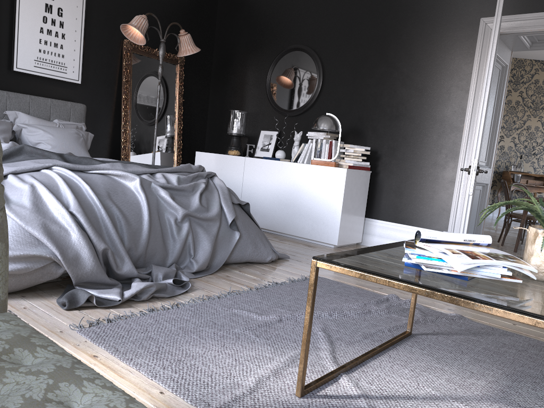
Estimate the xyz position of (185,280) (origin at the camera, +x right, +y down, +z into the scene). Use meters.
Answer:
(-0.59, 0.46, 3.22)

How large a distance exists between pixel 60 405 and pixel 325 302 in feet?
7.92

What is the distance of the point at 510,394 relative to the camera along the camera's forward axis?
81.0 inches

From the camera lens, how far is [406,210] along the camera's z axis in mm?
5303

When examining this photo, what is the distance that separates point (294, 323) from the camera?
265 centimetres

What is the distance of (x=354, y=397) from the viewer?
1878 millimetres

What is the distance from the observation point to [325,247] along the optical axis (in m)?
5.20

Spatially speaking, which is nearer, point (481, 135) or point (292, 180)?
point (481, 135)

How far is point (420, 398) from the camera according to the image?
193cm

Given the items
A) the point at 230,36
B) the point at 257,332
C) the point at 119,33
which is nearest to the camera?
the point at 257,332

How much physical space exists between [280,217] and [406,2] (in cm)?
279

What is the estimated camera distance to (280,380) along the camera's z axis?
1.96 m

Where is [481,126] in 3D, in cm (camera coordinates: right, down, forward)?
(170, -70, 383)

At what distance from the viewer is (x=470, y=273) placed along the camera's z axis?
160 centimetres

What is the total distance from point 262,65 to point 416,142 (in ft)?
8.30

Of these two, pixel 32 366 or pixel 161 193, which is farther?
pixel 161 193

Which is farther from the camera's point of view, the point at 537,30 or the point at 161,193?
the point at 537,30

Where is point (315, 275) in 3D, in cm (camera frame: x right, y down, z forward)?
(16, 24, 177)

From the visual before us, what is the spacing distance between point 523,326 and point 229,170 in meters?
3.95

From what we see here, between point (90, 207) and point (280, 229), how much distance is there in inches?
116

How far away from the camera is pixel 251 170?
5869mm

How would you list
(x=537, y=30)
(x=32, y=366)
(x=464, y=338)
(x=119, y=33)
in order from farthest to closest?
(x=119, y=33)
(x=537, y=30)
(x=464, y=338)
(x=32, y=366)

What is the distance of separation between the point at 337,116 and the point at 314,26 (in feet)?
4.02
